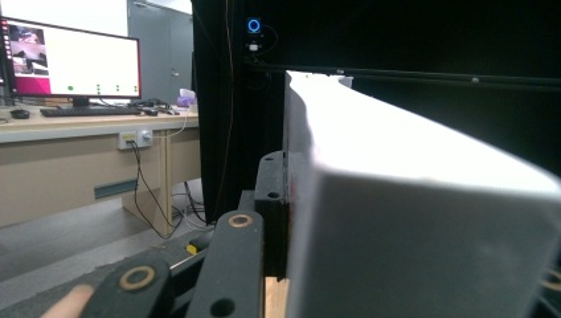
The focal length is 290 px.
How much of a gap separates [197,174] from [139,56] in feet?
2.67

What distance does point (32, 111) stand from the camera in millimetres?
1369

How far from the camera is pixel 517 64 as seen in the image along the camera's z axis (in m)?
0.86

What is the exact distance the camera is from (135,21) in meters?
4.49

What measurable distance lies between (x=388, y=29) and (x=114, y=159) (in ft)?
4.56

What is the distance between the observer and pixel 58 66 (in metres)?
1.48

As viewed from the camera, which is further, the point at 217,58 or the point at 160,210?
the point at 160,210

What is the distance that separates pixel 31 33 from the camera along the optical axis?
4.512 ft

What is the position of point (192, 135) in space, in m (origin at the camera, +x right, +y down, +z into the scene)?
(-0.550, -0.142, 1.771)

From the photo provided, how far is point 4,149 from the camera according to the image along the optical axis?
1.10 metres

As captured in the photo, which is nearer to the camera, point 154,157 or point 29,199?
point 29,199

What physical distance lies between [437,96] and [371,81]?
254 millimetres

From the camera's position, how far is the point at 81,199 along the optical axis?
1.36 m

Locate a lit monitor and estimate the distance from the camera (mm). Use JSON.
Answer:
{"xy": [66, 60], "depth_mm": 1495}

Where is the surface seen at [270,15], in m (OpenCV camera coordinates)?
(-0.057, -0.747, 1.488)

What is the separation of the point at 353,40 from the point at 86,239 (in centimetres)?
179.2

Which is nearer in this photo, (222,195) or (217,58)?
(217,58)

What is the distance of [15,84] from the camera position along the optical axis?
1368 mm
